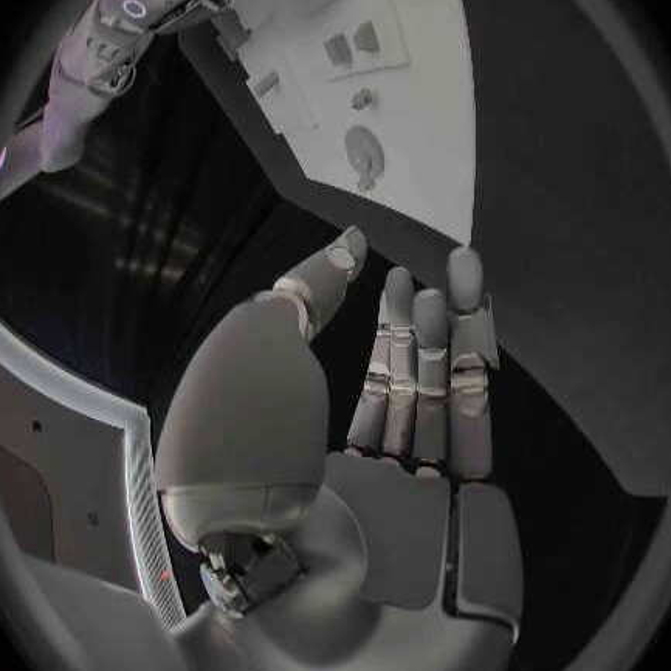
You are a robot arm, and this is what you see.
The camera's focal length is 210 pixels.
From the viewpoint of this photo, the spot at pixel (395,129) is 167 mm away.
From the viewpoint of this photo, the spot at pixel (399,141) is 177 mm away.
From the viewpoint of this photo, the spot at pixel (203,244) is 975 mm away.
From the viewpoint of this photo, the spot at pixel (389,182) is 241 mm away.
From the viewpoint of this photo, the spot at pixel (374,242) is 441 mm away.
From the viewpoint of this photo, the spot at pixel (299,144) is 342 mm away.
